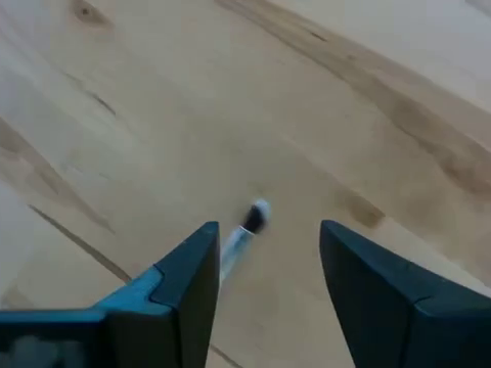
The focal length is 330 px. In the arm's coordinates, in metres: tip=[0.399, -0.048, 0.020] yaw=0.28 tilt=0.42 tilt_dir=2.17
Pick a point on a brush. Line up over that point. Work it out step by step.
Brush: pixel (246, 230)
Going straight down, the gripper lands at: (279, 229)
Offset right in the image: about -0.014 m
Offset up in the image: about 0.000 m
Image right, in the arm's axes = (cos(yaw), sin(yaw)) = (cos(0.28), sin(0.28)) = (0.961, 0.276)
Image up, in the arm's axes = (-sin(yaw), cos(yaw)) = (-0.276, 0.961)
Move = offset right * image right + offset up * image up = -0.014 * (0.961, 0.276) + 0.000 * (-0.276, 0.961) = (-0.013, -0.004) m
New position = tip + move = (0.399, -0.048) + (-0.013, -0.004) = (0.386, -0.052) m
Distance to move = sqrt((-0.013)^2 + (-0.004)^2) = 0.014 m
Lined up before the move (within 0.02 m)? 0.014 < 0.02, so yes
